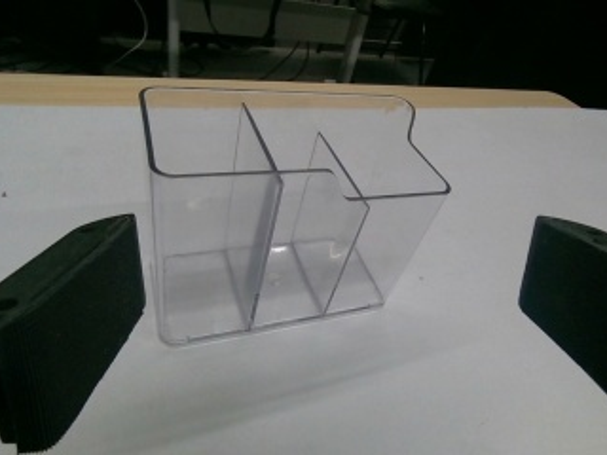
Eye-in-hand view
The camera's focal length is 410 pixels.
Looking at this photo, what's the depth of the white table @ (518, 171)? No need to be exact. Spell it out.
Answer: Sixteen inches.
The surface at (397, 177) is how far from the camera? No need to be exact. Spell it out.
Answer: Nine inches.
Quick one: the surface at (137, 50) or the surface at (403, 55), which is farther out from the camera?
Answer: The surface at (403, 55).
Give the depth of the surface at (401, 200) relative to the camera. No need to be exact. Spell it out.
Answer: Seven inches.
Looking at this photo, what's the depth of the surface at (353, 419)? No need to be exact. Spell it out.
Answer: Seven inches.
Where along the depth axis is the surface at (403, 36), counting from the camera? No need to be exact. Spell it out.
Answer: Ninety-eight inches.
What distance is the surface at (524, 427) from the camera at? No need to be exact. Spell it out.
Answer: Eight inches.
